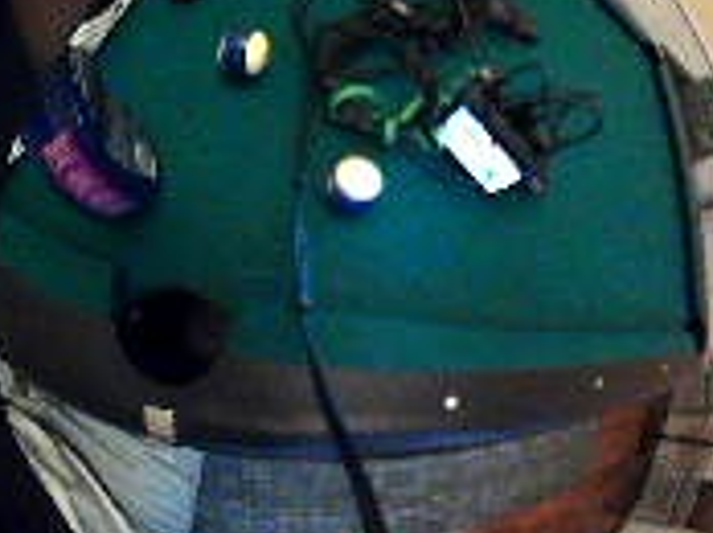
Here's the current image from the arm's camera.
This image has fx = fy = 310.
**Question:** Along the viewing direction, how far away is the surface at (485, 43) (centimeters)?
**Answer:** 43.2

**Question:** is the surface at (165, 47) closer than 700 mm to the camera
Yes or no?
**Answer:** yes

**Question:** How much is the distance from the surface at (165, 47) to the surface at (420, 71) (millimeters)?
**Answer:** 351

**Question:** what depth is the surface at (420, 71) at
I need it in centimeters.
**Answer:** 38.2

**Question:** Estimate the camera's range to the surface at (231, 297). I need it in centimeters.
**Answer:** 31.2

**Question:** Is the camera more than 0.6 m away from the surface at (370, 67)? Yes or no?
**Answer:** no

